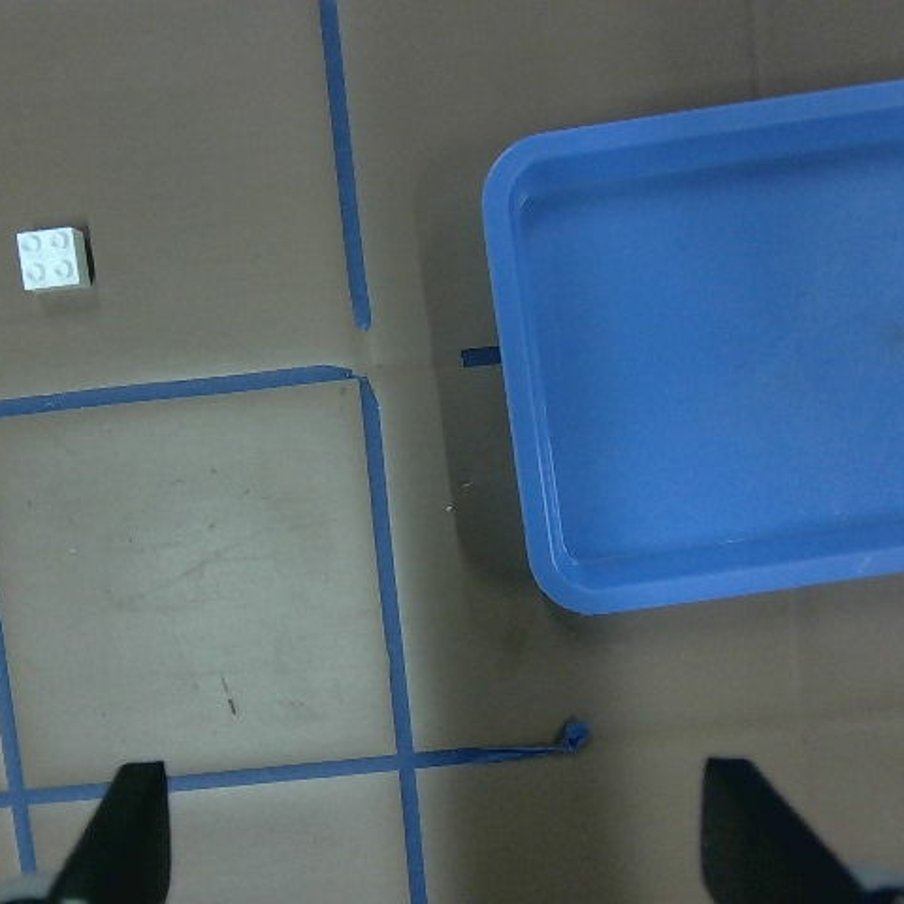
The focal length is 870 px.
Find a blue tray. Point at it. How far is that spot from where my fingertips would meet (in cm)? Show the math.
Where the fingertips would meet: pixel (439, 768), depth ≈ 16.0 cm
Blue tray: pixel (733, 283), depth ≈ 50.5 cm
Ahead = object depth - fingertip depth = 50.5 - 16.0 = 34.5 cm
Right of the fingertips ≈ 19.7 cm
Down from the fingertips ≈ -15.7 cm
Straight-line distance = sqrt(ahead^2 + right^2 + down^2) = sqrt(34.5^2 + 19.7^2 + (-15.7)^2) = 42.7 cm
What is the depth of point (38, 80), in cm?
50.6
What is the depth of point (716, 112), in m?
0.47
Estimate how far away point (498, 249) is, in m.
0.48
